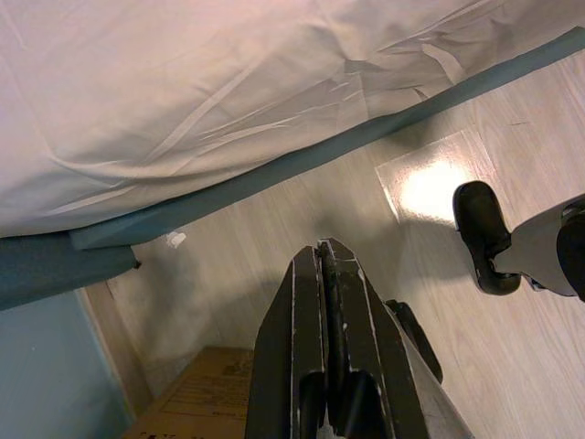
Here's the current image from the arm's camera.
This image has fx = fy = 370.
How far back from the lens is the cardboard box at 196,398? 0.523 metres
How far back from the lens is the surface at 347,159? 0.657 metres
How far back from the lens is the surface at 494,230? 0.609 metres
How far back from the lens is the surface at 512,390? 0.647 metres
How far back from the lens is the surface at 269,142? 0.375 metres
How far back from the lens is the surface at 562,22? 0.377 metres
